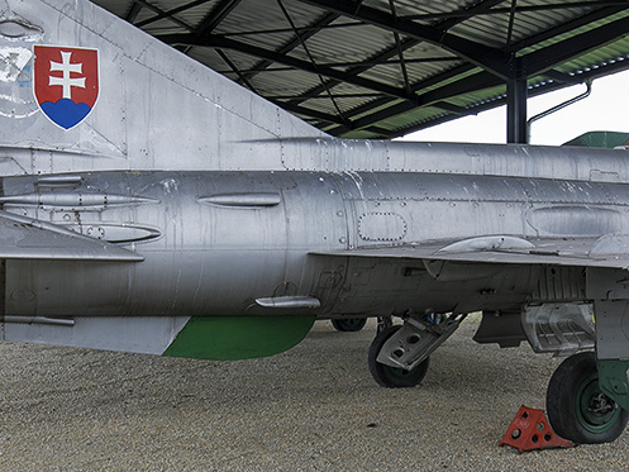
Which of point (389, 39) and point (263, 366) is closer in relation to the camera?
point (263, 366)

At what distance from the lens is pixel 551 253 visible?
5.25 metres

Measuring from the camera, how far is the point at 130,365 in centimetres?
929

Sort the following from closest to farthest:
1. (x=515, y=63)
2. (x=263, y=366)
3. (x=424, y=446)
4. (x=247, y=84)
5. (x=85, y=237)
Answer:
(x=85, y=237), (x=424, y=446), (x=263, y=366), (x=515, y=63), (x=247, y=84)

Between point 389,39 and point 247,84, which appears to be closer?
point 389,39

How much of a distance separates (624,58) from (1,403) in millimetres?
13744

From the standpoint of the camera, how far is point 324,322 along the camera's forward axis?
15620mm

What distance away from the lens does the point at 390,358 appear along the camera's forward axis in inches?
307

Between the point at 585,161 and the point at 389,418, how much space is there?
3.33 meters

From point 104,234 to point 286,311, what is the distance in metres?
1.61

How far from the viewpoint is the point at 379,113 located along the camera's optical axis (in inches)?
826

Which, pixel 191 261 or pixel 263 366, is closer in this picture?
pixel 191 261

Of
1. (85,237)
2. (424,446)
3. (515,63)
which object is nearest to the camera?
(85,237)

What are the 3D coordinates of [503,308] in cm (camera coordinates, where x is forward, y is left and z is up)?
(665, -179, -70)

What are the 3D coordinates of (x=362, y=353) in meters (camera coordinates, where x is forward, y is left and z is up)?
(10.56, -0.71, -1.85)

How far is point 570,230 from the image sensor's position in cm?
642

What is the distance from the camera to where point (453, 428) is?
6.29 metres

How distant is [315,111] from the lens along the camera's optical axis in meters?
22.3

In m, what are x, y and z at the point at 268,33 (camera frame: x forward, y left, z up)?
(15.67, 1.12, 4.72)

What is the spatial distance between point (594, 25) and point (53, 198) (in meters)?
12.6

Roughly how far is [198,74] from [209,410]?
3.41 m

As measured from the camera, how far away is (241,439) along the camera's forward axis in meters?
5.82

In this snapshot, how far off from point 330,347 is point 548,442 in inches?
225
